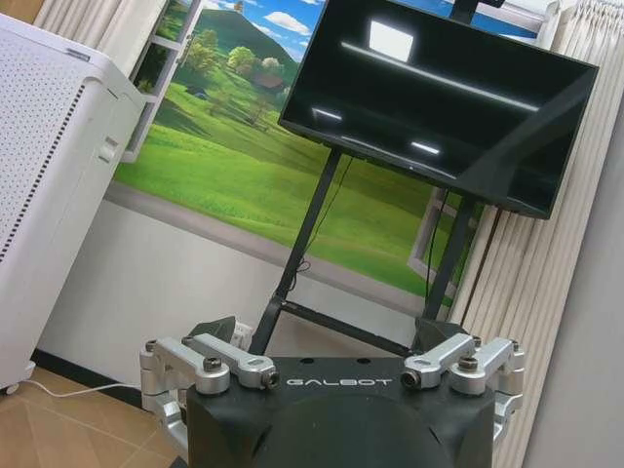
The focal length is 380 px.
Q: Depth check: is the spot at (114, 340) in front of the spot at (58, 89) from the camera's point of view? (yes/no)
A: No.
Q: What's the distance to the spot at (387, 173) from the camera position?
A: About 1.49 metres from the camera.
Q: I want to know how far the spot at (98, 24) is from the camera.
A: Depth: 1.39 metres.
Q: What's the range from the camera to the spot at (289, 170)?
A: Estimated at 1.50 metres.
